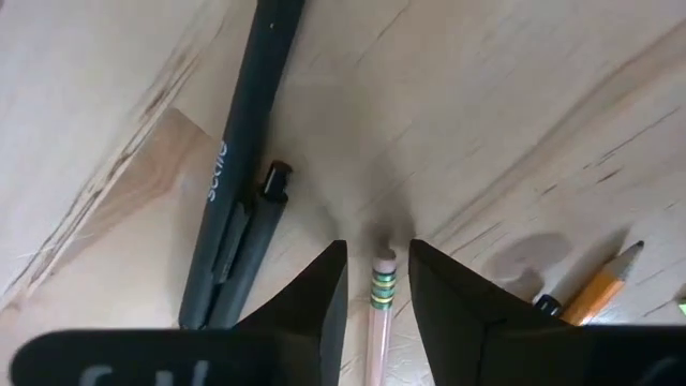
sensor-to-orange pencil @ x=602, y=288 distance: 11.1 cm.
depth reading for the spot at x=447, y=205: 10.5 cm.
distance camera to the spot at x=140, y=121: 9.6 cm.
